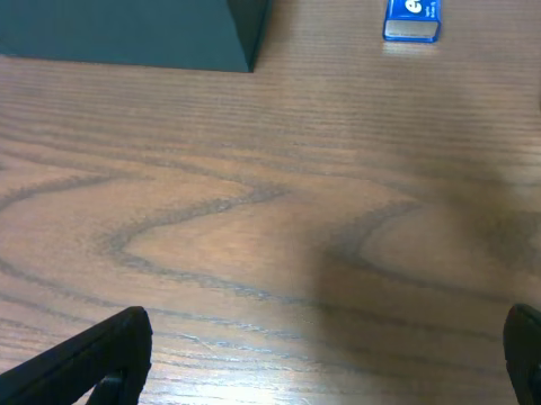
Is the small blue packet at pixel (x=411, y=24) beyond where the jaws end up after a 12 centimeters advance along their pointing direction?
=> Yep
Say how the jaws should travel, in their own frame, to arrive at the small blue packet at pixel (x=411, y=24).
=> You'd move 6.0 centimeters right, 7.8 centimeters up and 20.7 centimeters forward.
